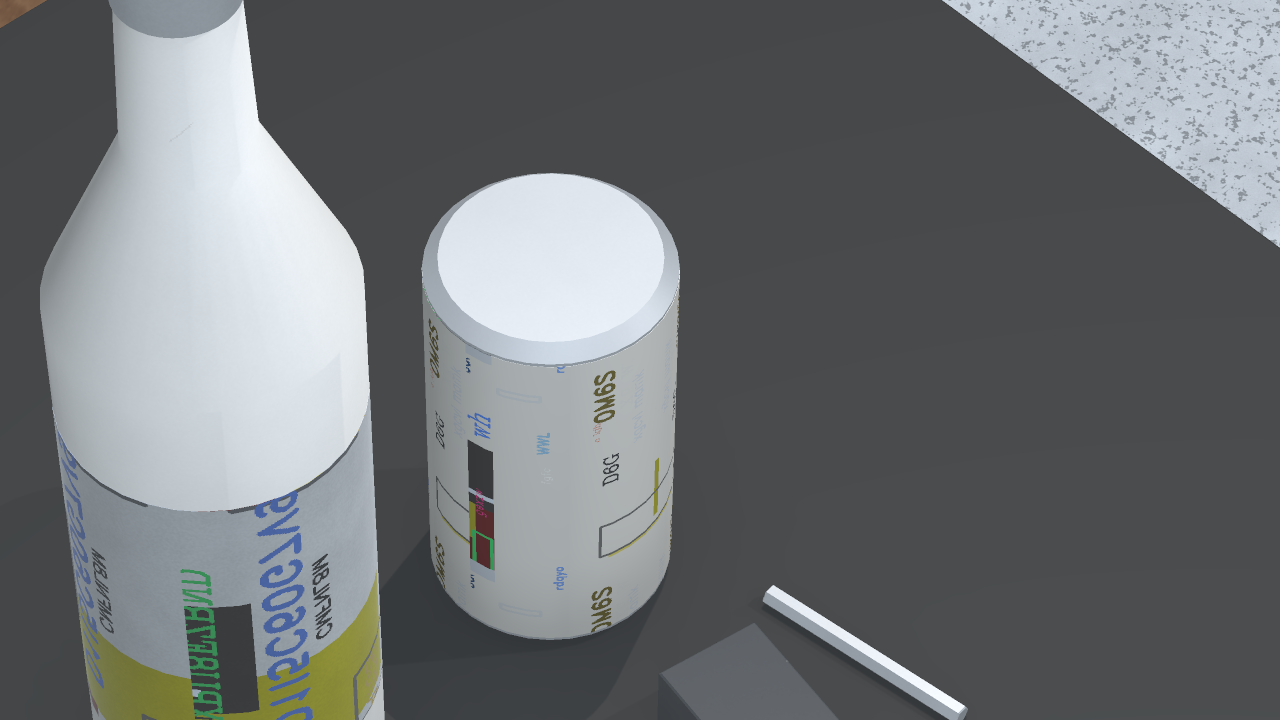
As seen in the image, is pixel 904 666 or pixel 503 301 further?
pixel 904 666

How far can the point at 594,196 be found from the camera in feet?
3.82

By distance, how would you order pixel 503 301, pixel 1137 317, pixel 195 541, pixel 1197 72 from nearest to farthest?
pixel 195 541, pixel 503 301, pixel 1137 317, pixel 1197 72

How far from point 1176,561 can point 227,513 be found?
1.009ft

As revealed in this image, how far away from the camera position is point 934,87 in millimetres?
1364

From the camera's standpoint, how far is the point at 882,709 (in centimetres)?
121.1

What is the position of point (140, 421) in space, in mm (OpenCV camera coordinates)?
(-115, 14, 1038)

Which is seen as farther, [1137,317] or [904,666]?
[1137,317]

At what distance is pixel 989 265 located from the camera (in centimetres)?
131.7

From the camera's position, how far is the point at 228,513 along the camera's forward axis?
1.06 metres

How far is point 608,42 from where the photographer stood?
4.508 ft

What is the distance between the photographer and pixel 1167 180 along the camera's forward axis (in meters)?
1.34

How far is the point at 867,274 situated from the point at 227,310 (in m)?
0.33

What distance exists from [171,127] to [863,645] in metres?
0.31

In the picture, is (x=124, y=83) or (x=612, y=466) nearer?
(x=124, y=83)

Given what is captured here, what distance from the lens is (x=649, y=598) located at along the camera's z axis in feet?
4.03

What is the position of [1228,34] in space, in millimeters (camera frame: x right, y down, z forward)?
(342, -189, 2622)

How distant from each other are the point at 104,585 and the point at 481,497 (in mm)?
123

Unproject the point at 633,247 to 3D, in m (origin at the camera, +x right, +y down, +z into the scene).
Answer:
(-0.002, -0.029, 1.154)

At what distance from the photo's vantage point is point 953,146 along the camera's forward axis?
1.35 metres

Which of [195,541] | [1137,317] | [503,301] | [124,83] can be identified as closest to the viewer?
[124,83]

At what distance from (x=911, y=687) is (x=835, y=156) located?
0.658 feet

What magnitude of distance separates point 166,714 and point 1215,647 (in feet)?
0.96
